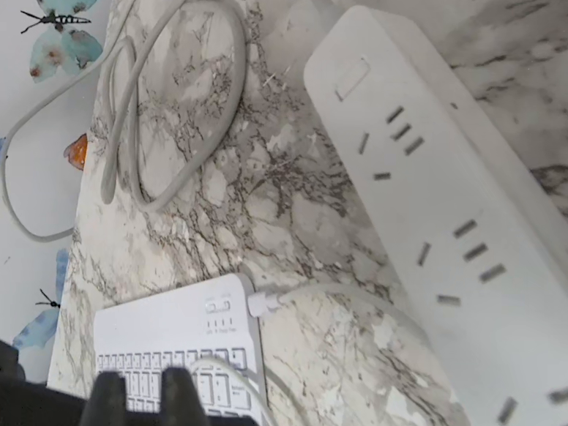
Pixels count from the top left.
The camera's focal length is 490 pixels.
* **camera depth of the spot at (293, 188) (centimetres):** 26.1
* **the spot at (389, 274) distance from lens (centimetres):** 21.8
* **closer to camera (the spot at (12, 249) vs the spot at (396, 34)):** spot at (396, 34)
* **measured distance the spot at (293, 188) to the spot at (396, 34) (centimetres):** 9.3
